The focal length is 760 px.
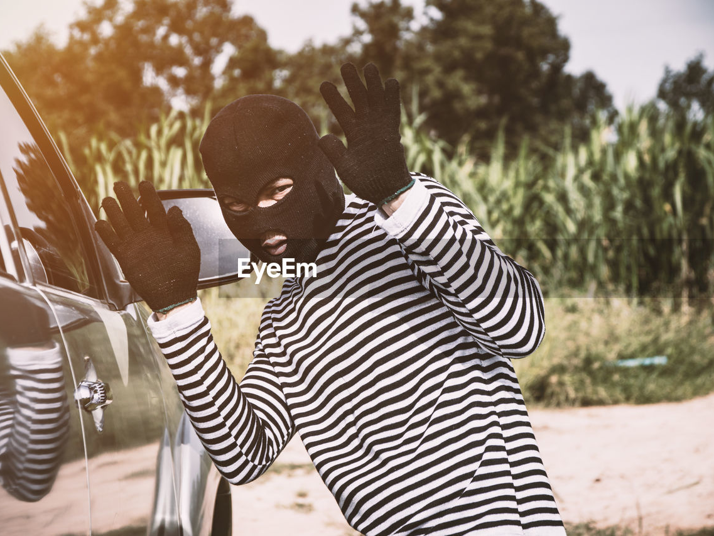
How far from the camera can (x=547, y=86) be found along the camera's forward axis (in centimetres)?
4409

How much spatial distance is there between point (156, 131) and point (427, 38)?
1329 inches

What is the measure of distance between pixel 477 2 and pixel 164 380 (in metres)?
41.3

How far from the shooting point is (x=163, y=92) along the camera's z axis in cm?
3110

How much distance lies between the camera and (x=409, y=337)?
151cm

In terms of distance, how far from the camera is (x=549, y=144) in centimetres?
4044

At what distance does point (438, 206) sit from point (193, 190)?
2.76ft

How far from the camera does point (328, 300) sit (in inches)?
62.7

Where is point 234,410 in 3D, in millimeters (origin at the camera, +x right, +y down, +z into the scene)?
(-255, 296, 1566)

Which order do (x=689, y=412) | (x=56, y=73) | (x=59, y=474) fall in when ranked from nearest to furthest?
(x=59, y=474)
(x=689, y=412)
(x=56, y=73)

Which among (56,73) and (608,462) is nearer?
(608,462)

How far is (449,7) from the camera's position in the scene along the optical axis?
134 feet

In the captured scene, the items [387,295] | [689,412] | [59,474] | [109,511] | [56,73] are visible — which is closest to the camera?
[59,474]

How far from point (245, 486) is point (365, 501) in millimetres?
3598

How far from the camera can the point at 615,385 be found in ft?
22.2

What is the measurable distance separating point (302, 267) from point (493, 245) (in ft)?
1.40

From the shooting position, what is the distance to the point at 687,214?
8.45m

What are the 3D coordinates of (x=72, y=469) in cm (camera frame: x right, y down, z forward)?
(-43, 30, 112)

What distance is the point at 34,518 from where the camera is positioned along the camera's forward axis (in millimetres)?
980

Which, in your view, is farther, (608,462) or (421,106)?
(421,106)

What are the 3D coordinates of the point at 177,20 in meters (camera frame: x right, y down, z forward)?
(-7.40, -10.19, 30.94)

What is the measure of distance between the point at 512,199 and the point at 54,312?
7.86m

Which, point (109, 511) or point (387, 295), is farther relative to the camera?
point (387, 295)
